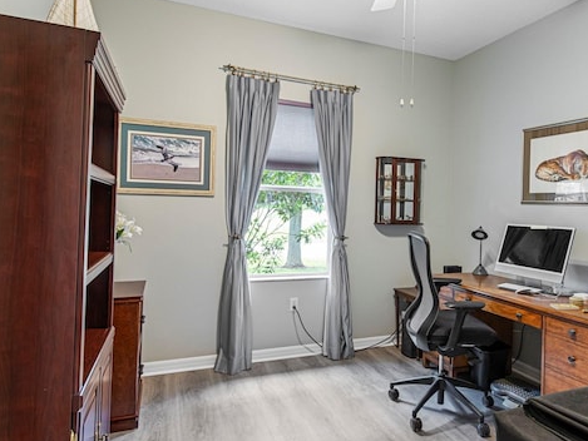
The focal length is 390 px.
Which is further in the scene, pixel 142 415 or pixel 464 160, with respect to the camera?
pixel 464 160

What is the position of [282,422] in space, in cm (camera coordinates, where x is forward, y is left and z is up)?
(249, 6, -124)

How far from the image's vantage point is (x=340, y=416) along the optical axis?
8.35ft

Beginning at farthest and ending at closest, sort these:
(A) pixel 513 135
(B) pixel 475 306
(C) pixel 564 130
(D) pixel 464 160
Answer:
(D) pixel 464 160
(A) pixel 513 135
(C) pixel 564 130
(B) pixel 475 306

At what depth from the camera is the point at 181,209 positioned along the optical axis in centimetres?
324

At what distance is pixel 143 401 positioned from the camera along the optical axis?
111 inches

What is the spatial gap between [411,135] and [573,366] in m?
2.49

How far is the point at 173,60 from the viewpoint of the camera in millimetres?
3184

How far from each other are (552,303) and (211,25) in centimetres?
323

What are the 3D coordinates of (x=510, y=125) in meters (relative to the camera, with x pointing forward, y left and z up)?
(3.27, -1.92, 0.84)

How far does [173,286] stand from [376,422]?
1.82 metres

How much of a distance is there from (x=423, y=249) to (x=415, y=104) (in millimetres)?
2071

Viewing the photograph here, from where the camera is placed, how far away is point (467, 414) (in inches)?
99.1

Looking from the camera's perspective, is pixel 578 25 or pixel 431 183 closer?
pixel 578 25

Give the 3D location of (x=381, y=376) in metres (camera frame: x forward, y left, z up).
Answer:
(3.13, -0.71, -1.24)

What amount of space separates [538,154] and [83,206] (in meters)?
3.17

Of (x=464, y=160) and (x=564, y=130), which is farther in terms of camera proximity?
(x=464, y=160)

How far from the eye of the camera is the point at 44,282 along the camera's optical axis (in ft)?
3.65

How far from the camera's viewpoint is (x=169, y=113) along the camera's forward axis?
3.19 meters

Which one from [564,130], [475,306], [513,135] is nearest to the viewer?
[475,306]

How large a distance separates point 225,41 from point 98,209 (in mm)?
1956

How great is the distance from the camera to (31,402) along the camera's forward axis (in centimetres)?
111

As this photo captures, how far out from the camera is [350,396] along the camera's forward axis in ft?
9.21
